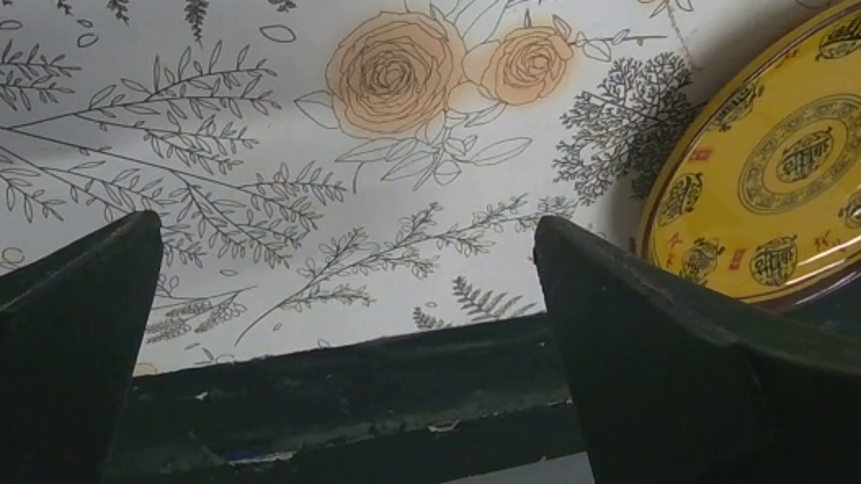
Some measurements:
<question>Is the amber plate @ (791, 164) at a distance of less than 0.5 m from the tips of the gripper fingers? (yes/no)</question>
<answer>Yes.</answer>
